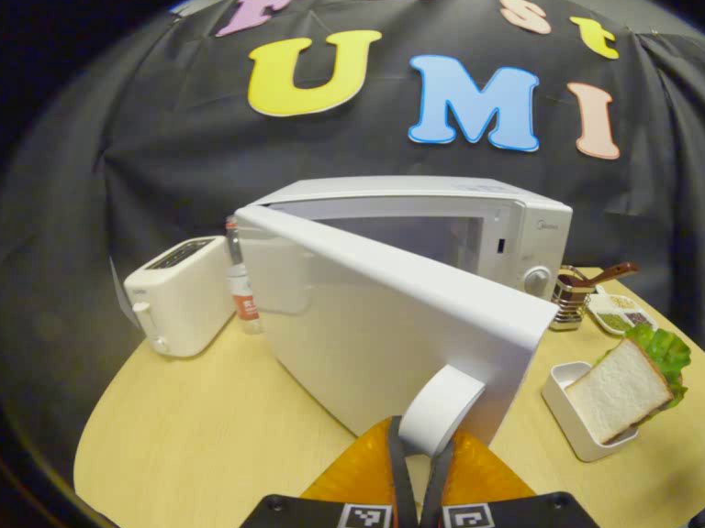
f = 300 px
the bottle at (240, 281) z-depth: 0.496 m
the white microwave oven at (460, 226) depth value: 0.465 m
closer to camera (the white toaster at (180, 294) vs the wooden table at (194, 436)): the wooden table
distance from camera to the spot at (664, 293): 0.597 m
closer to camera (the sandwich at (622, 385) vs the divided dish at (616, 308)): the sandwich
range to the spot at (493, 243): 0.372 m
